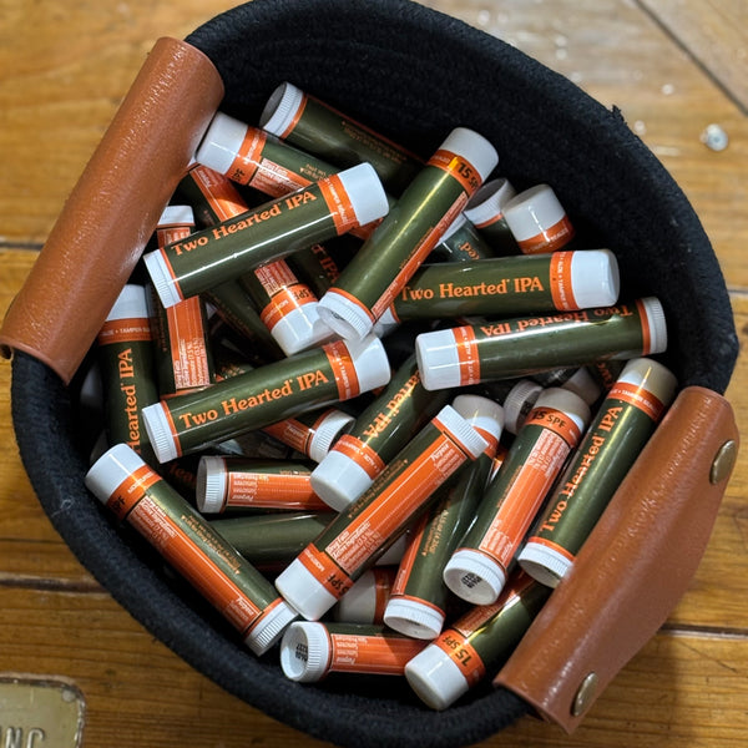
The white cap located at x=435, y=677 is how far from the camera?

~43 cm.

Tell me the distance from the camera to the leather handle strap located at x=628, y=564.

~41 cm.

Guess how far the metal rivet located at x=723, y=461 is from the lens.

~42 cm.

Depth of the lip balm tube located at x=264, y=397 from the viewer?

~45 cm.

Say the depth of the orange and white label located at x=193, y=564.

~44 cm.

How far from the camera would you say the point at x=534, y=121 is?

~45 cm.

